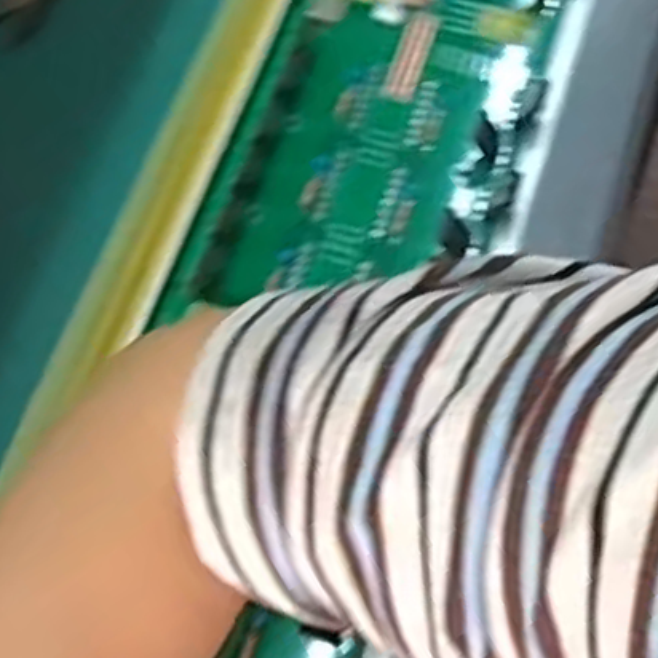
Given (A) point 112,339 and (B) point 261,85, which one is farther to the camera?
(B) point 261,85

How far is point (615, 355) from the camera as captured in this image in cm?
21.5

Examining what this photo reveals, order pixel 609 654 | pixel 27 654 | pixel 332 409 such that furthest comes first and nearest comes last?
1. pixel 27 654
2. pixel 332 409
3. pixel 609 654

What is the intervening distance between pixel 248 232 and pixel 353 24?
0.110 m

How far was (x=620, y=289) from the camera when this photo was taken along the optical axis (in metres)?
0.231

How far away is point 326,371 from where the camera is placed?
26.7cm

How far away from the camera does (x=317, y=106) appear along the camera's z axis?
45.8cm

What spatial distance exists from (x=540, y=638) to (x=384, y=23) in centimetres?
32.4

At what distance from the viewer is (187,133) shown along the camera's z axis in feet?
1.474

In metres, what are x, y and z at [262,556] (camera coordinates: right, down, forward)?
(-0.016, 0.057, 0.273)

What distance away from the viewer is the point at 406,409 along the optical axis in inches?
9.76

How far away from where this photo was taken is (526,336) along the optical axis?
234mm

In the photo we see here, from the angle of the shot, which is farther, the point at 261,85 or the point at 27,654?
the point at 261,85

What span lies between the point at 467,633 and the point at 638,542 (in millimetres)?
54

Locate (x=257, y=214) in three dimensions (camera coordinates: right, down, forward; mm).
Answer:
(-30, -50, 449)

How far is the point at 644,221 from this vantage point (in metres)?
0.896

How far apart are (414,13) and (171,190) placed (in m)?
0.139

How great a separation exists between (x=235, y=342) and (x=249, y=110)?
0.198 meters

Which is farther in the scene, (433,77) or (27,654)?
(433,77)

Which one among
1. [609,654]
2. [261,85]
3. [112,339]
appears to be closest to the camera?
[609,654]

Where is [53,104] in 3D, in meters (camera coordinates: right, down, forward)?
(-0.123, -0.101, 0.470)

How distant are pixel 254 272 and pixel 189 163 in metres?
0.055

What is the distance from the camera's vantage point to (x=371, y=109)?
0.458 metres
